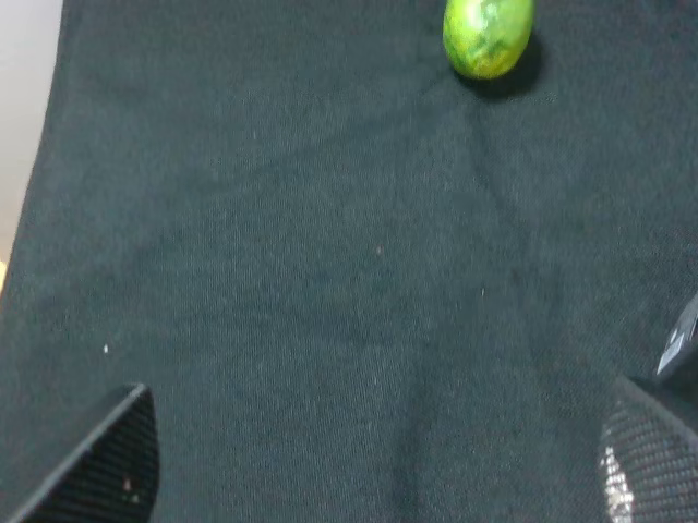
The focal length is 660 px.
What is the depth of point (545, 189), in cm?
43.4
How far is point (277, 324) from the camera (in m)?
0.395
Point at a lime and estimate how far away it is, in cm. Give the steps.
Pixel: (485, 32)
Edges: (443, 39), (528, 39)
Span in pixels = 528 - 443 = 85 px
Real span ~ 5.7 cm
Distance = focal length * real span / span in pixels = 660 * 5.7 / 85 = 44.3 cm
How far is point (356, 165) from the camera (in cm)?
45.3
